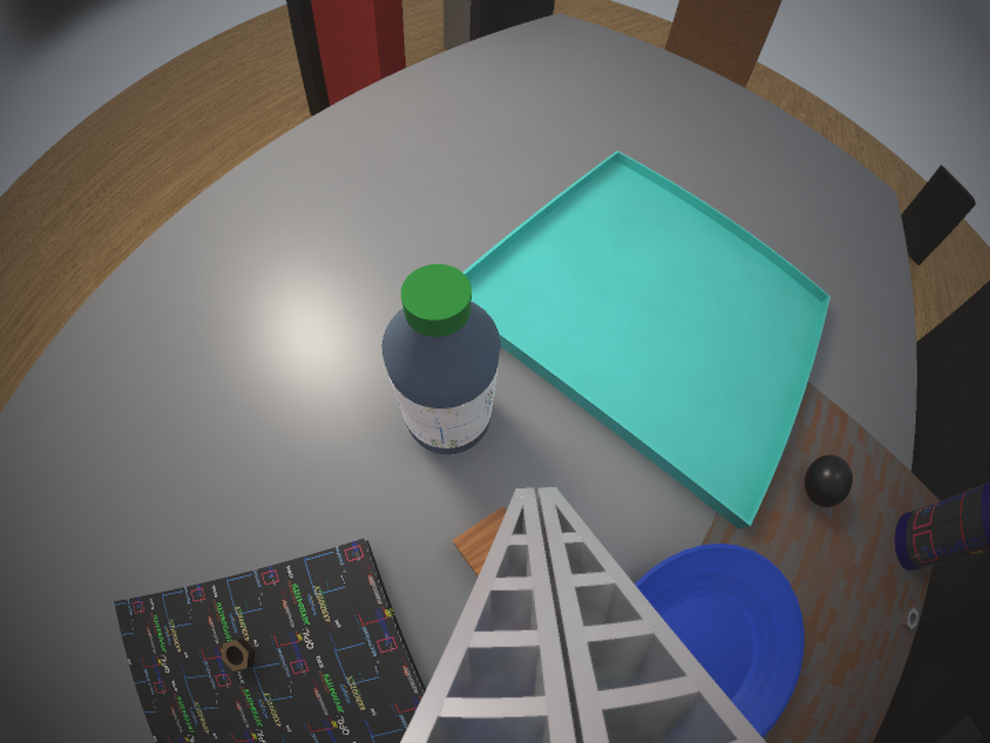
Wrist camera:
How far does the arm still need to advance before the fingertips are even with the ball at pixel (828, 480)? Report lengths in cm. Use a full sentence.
In the pointing direction, the distance still to close between the jaws and the ball at pixel (828, 480) is 12.3cm.
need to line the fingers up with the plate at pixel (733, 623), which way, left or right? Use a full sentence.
From the hand's current position, the plate at pixel (733, 623) is to the right.
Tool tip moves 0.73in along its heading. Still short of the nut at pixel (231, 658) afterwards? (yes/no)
Yes
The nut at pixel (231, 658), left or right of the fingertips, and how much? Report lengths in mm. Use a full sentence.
Measured sideways from the fingers, the position of the nut at pixel (231, 658) is 176mm left.
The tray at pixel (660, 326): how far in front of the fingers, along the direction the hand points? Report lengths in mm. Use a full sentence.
Along where the gripper points, the separation between its tips and the tray at pixel (660, 326) is 250mm.
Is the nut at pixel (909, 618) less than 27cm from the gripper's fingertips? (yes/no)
No
